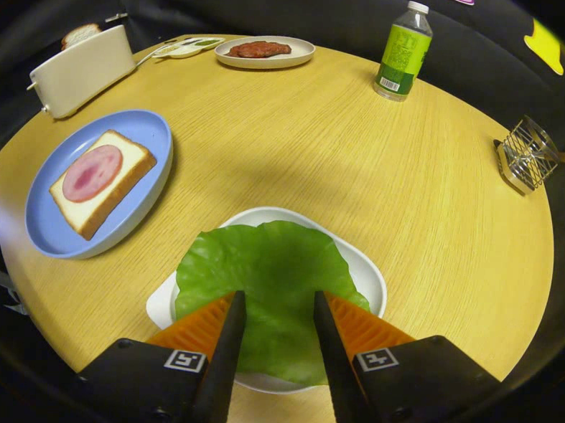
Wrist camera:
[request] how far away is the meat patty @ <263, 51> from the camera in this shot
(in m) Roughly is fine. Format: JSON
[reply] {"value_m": 0.36}
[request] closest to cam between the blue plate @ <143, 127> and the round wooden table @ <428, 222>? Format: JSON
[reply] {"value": "round wooden table"}
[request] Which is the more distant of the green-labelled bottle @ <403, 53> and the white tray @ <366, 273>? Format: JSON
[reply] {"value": "green-labelled bottle"}
